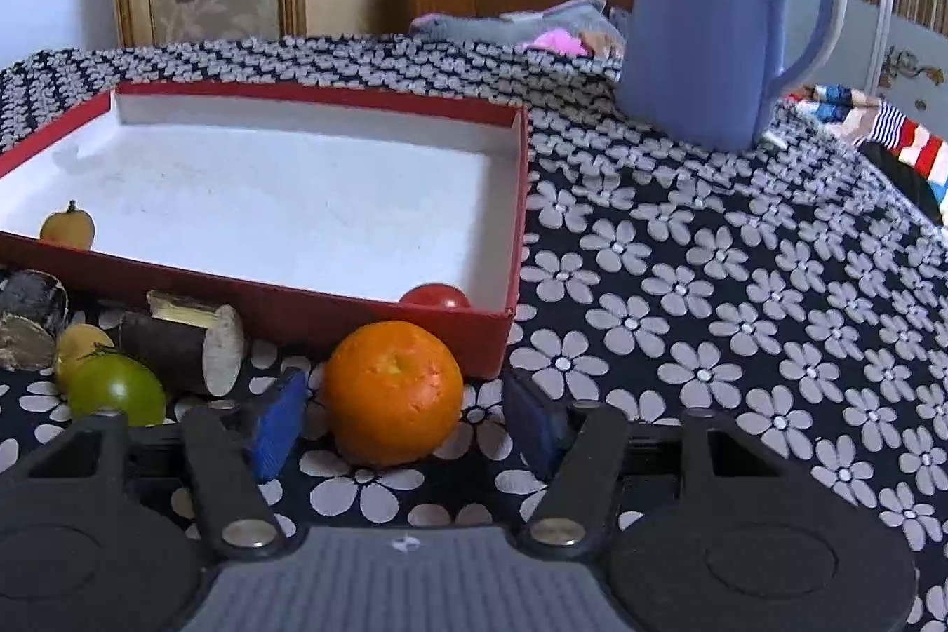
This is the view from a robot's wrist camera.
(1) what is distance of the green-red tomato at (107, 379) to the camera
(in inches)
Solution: It's 5in away.
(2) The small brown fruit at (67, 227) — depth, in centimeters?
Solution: Approximately 22cm.
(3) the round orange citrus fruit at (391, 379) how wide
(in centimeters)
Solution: It's about 4cm across.
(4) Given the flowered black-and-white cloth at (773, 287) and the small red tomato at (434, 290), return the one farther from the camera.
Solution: The flowered black-and-white cloth sits farther back.
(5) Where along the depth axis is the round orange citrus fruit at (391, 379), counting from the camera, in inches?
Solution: It's about 6in away.
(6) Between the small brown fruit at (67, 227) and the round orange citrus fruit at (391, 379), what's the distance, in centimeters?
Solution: The distance is about 18cm.
